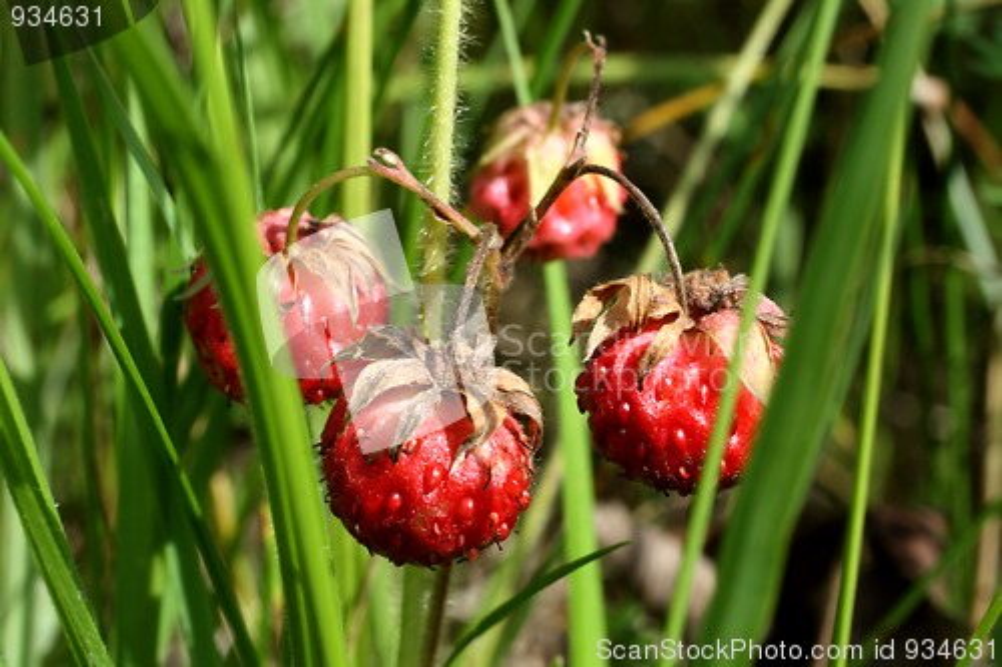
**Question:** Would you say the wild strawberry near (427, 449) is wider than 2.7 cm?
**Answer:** no

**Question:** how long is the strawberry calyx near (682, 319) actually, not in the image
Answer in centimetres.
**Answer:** about 1.3 cm

